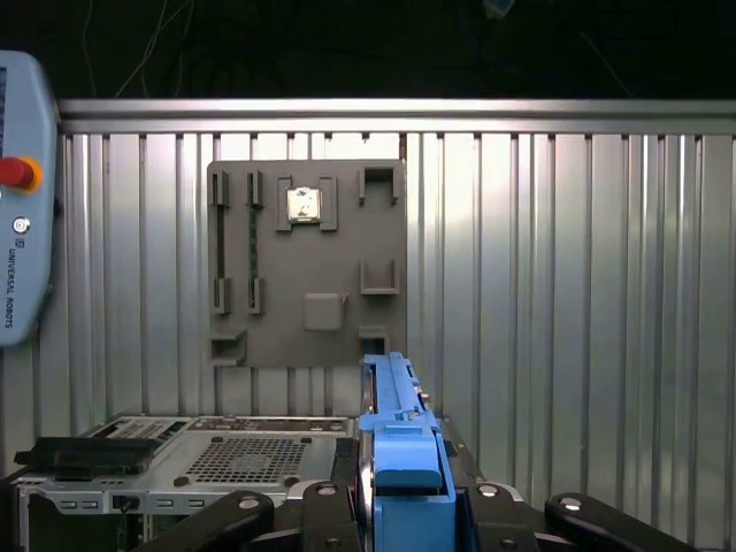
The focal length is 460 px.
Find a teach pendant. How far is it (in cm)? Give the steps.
Location: (22, 196)
Endpoints: (29, 55), (29, 335)
Size in pixels = 335 - 55 = 280 px
Actual size ≈ 27.8 cm
Distance from the camera = focal length * actual size / size in pixels = 460 * 27.8 / 280 = 45.7 cm
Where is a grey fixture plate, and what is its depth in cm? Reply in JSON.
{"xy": [304, 263], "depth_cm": 47.3}
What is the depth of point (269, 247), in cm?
47.2
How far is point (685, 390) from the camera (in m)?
0.48
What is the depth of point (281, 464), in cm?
36.1
